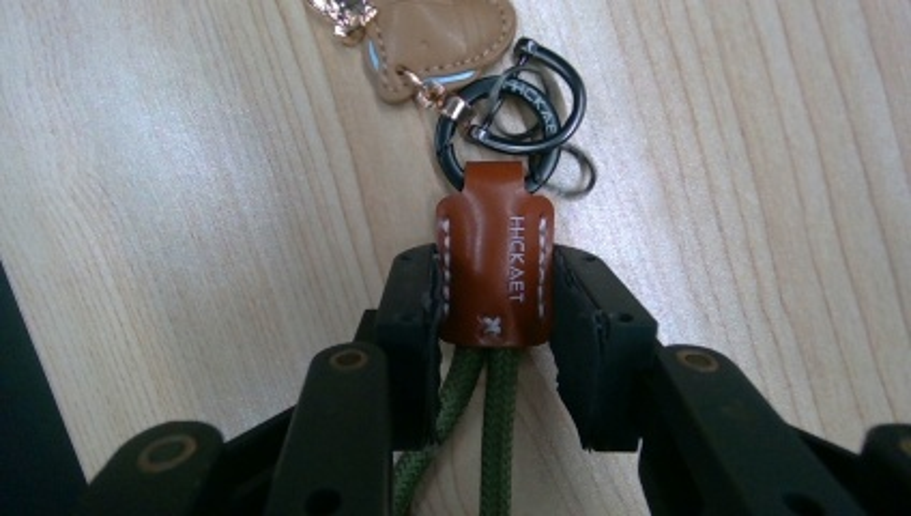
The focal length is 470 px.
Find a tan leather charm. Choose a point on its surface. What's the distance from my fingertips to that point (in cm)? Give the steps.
Where the fingertips would meet: at (491, 284), depth ≈ 11.2 cm
Tan leather charm: at (495, 220), depth ≈ 8.5 cm
Forward = object depth - fingertip depth = 8.5 - 11.2 = -2.7 cm
Right of the fingertips ≈ -0.1 cm
Down from the fingertips ≈ -1.3 cm
Total distance = √(forward² + right² + down²) = √((-2.7)² + (-0.1)² + (-1.3)²) = 3.0 cm
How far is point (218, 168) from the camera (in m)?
0.11
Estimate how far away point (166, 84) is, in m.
0.11
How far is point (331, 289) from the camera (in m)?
0.11
